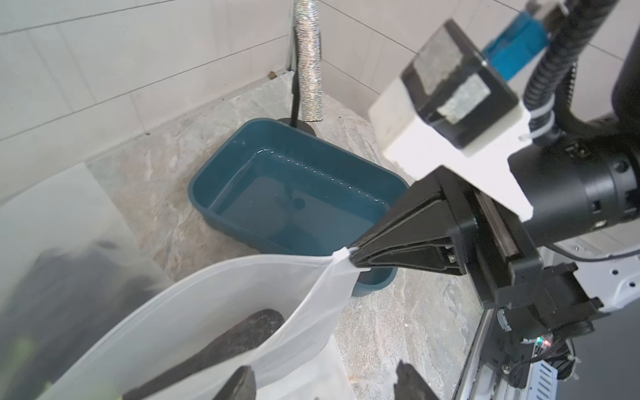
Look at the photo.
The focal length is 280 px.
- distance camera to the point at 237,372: 9 cm.
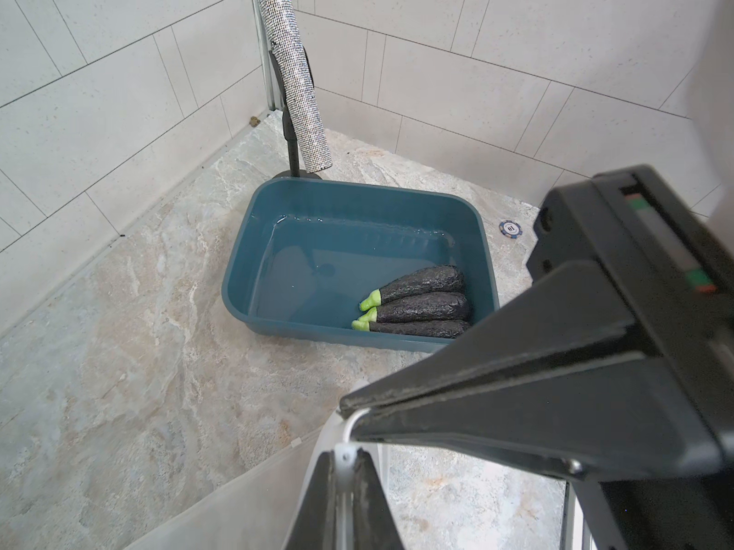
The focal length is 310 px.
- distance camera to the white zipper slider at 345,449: 9 cm.
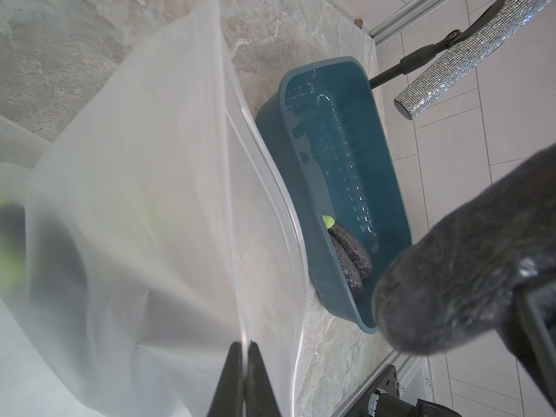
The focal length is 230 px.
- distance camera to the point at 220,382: 7 cm.
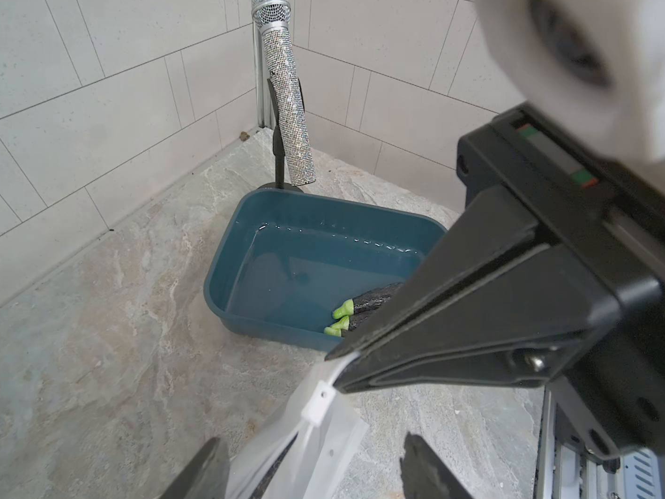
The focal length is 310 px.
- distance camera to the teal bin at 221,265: 44 cm.
